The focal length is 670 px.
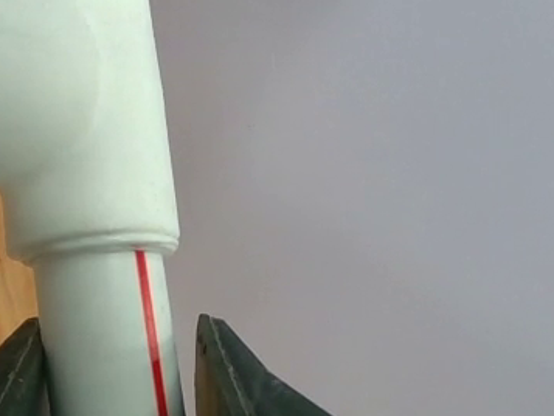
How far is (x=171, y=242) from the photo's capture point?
122 millimetres

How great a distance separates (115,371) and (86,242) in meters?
0.023

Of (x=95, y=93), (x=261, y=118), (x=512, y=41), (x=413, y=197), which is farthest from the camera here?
(x=261, y=118)

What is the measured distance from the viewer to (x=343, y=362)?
1.832ft

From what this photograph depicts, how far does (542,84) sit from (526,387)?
0.204 metres

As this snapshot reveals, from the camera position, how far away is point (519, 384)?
50.3cm

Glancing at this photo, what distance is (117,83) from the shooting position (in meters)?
0.118

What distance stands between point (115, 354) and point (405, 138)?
435mm

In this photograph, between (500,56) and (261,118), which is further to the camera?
(261,118)

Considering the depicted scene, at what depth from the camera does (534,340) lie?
0.497 metres

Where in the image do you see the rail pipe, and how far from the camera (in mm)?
[117, 401], 109 mm

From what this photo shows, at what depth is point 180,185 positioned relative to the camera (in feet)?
2.013

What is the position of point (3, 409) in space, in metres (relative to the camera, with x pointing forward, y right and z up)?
(0.087, -0.038, -0.029)

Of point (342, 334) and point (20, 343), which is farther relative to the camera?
point (342, 334)

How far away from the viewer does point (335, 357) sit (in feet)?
1.840

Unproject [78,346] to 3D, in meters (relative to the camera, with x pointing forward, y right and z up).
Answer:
(0.110, -0.034, -0.024)

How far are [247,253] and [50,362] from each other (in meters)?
0.476

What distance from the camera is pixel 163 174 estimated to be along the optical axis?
0.123 metres
